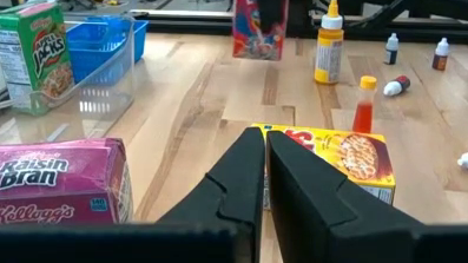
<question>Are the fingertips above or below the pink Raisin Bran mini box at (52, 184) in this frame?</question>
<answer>In the frame, the fingertips are above the pink Raisin Bran mini box at (52, 184).</answer>
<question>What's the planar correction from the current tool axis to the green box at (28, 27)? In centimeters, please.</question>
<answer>To center the green box at (28, 27) on the tool axis, the gripper moves 24.7 cm to the left and 4.1 cm down.</answer>
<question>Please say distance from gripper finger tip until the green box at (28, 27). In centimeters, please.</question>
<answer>42.2 cm.</answer>
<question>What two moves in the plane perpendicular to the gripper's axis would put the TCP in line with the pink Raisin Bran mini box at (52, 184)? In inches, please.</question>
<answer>It's 3.6 in to the left and 2.0 in down.</answer>
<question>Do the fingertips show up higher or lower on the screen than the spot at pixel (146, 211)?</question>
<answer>The fingertips are higher in the photo.</answer>
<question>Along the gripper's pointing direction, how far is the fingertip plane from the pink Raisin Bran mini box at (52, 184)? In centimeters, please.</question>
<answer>Around 5.2 cm to go.</answer>
